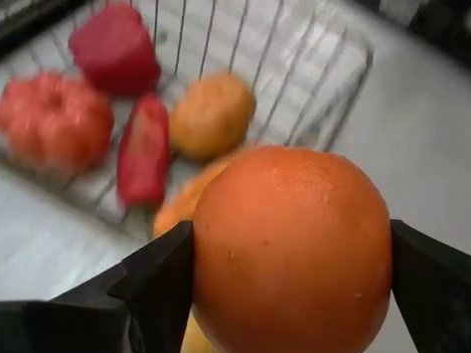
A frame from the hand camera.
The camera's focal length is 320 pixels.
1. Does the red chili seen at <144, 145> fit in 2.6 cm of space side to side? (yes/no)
no
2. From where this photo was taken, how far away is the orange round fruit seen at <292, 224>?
Roughly 8.4 cm from the viewpoint.
